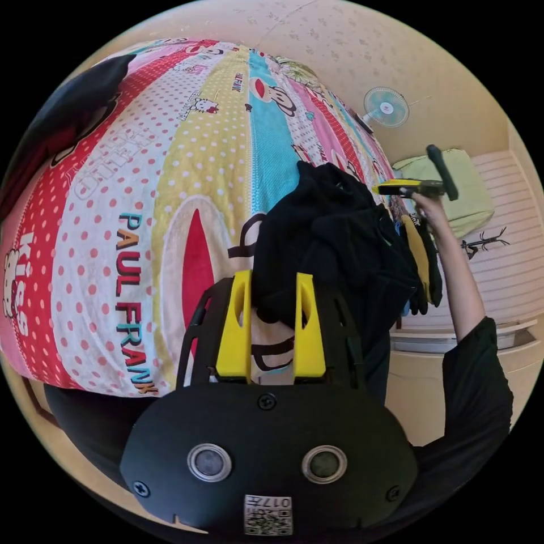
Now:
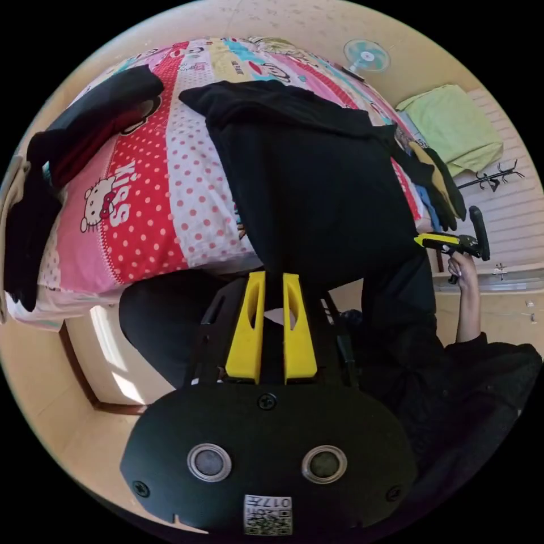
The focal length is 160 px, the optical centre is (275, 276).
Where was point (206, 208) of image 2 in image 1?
[94, 359]
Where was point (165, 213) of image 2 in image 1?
[55, 350]
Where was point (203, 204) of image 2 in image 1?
[90, 353]
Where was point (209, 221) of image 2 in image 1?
[101, 374]
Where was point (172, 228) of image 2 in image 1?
[66, 370]
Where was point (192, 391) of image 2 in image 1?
on the gripper
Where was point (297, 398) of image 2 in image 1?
on the gripper
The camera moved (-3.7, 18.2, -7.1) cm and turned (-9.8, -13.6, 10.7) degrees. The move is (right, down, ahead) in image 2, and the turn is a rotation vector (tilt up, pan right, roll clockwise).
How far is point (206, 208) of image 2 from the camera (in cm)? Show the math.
In image 1: (94, 359)
Lens distortion: too large to triangulate
Depth by eye ≈ 19.7 cm
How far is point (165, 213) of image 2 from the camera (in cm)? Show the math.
In image 1: (55, 350)
Lens distortion: too large to triangulate
Depth by eye ≈ 17.6 cm
